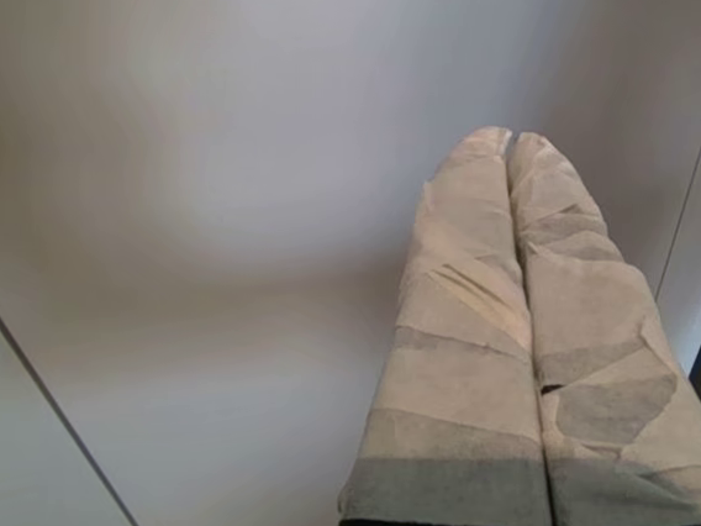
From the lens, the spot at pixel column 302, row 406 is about 670mm away.
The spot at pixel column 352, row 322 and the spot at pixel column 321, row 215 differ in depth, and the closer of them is the spot at pixel column 321, row 215.
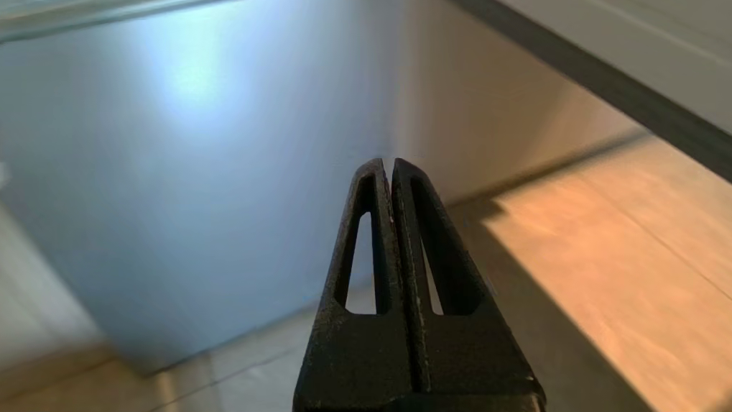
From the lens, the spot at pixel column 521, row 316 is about 1142mm away.
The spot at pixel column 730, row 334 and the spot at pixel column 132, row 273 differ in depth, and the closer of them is the spot at pixel column 132, row 273.
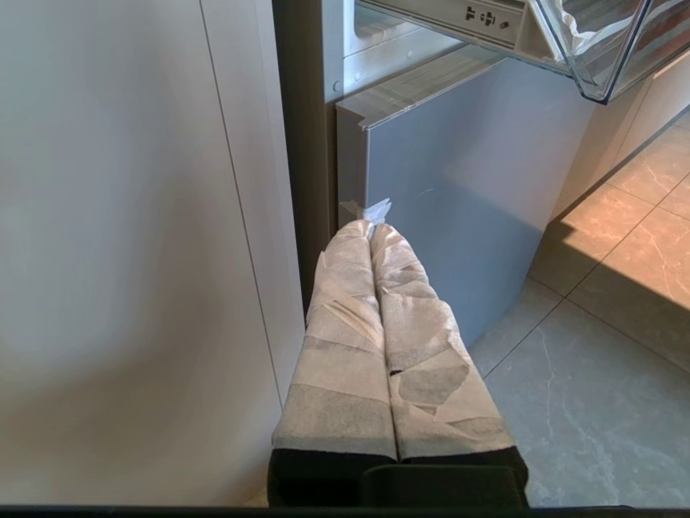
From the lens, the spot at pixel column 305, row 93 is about 491mm away.
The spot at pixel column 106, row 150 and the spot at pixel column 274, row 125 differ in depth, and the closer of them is the spot at pixel column 106, row 150.
